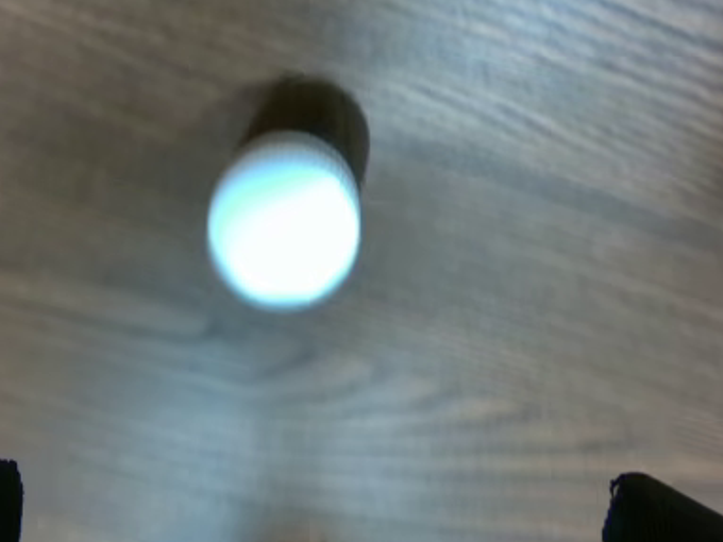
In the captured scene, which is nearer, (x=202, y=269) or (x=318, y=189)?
(x=318, y=189)

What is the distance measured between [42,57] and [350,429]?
0.183 metres

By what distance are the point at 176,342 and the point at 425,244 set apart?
10.5 centimetres

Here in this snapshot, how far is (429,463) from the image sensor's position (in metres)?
0.264

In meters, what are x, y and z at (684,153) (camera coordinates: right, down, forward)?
(0.114, -0.042, 0.228)

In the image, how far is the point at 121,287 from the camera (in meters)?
0.230

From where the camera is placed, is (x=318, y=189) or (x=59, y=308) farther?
(x=59, y=308)

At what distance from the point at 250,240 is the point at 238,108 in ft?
0.369

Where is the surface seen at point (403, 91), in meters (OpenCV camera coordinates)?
(0.014, -0.062, 0.214)

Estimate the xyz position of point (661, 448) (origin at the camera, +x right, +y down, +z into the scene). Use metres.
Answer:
(0.126, 0.075, 0.268)

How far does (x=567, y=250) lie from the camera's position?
237mm

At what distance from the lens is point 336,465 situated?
26.2cm

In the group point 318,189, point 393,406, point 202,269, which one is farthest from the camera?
point 393,406

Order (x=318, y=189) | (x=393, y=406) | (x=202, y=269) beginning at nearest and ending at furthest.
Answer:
(x=318, y=189), (x=202, y=269), (x=393, y=406)

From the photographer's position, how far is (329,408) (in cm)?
25.3

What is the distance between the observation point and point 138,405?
0.811 feet

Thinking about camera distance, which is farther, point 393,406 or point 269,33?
point 393,406

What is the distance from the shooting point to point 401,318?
24.1 cm

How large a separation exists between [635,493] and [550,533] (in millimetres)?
211

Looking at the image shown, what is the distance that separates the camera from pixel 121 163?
21.5cm

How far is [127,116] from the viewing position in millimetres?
211

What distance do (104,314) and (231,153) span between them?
8.2 cm

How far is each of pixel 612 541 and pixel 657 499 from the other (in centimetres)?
1.6
